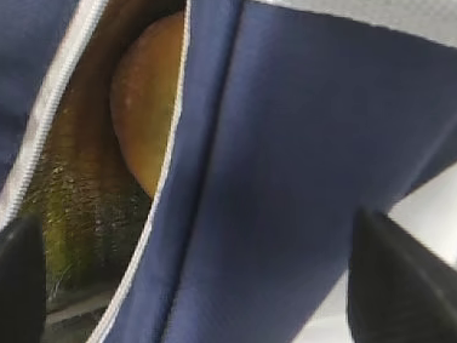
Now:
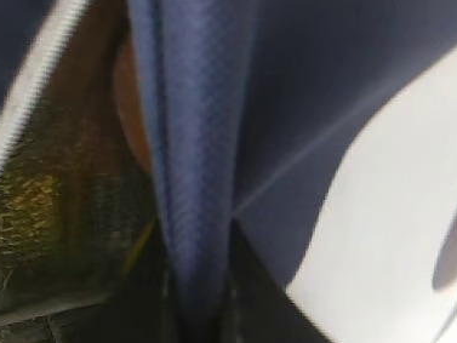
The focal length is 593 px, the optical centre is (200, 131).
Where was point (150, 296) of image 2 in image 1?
on the gripper
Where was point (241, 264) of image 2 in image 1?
on the gripper
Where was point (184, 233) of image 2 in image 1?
moved
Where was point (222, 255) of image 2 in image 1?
on the gripper
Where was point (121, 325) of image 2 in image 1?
on the gripper
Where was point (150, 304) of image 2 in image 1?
on the gripper
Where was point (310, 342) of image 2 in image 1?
on the gripper
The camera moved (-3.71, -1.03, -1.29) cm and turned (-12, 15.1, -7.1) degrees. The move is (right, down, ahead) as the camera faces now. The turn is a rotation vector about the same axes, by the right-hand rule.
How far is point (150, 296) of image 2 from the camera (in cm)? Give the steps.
In image 1: it moves with the camera, so can't triangulate
Estimated depth ≈ 8.6 cm
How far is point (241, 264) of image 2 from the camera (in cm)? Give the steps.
In image 1: it moves with the camera, so can't triangulate
Estimated depth ≈ 9.5 cm
